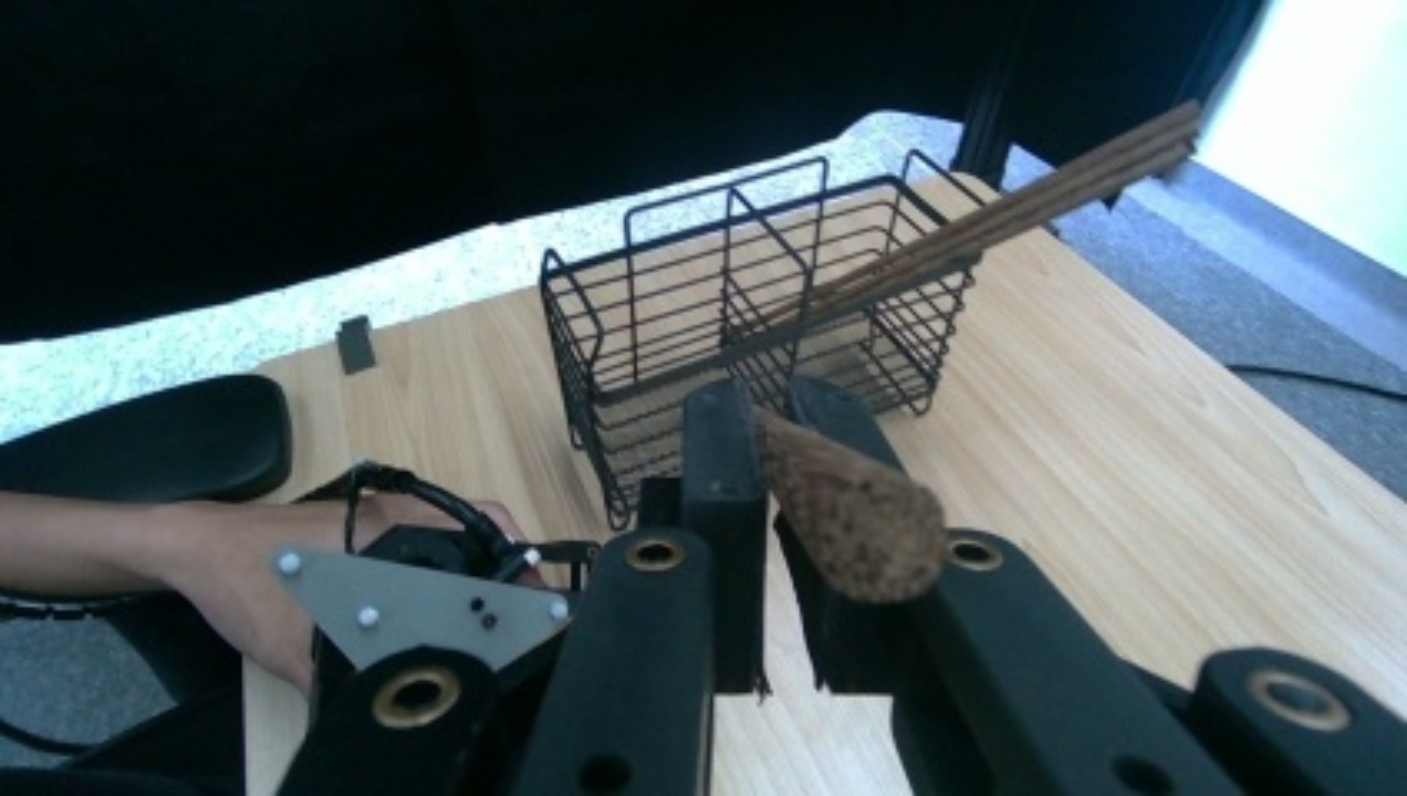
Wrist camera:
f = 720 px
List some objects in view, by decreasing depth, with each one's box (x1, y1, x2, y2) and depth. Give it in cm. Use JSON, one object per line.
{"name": "black tape piece", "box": [335, 315, 375, 375], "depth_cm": 48.9}
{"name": "black chair", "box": [0, 375, 292, 776], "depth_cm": 41.1}

